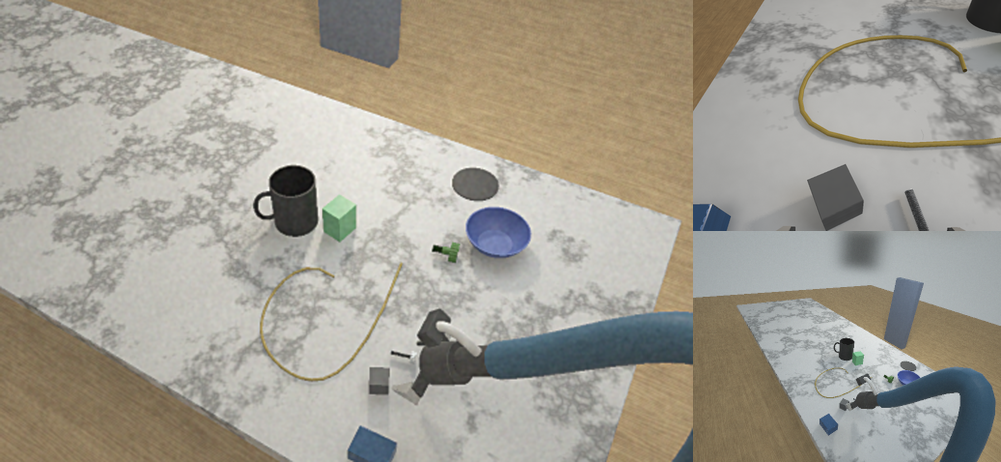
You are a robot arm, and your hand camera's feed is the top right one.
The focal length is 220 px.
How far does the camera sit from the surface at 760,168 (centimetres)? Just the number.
21.4
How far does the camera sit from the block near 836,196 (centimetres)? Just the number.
16.2
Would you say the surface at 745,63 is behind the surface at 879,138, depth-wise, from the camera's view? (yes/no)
yes
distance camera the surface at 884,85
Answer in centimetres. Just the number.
28.3
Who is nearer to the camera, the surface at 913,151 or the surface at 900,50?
surface at 913,151
